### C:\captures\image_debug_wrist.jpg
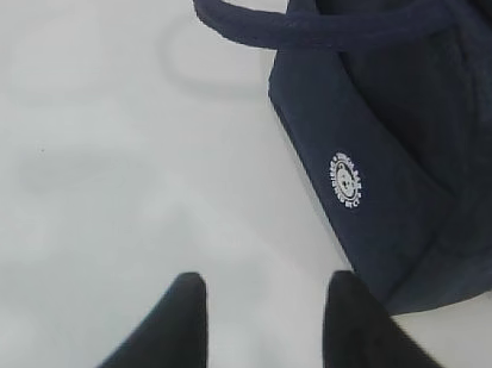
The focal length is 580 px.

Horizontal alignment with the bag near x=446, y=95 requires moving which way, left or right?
right
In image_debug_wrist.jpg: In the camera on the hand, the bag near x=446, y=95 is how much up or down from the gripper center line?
0.4 cm up
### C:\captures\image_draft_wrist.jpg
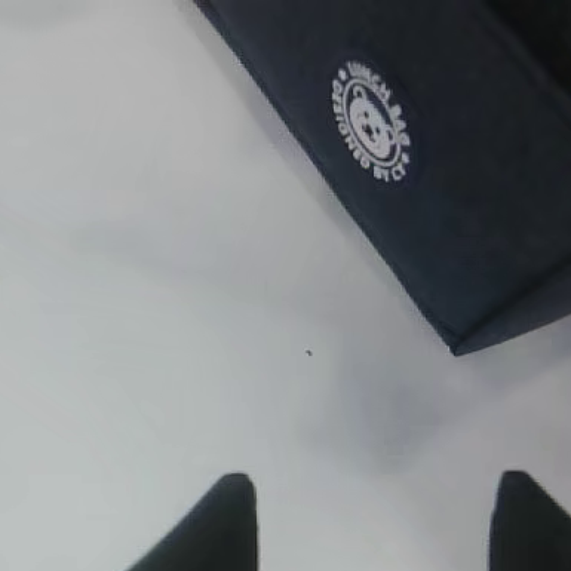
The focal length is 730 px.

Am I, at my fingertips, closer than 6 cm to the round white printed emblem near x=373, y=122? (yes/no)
no
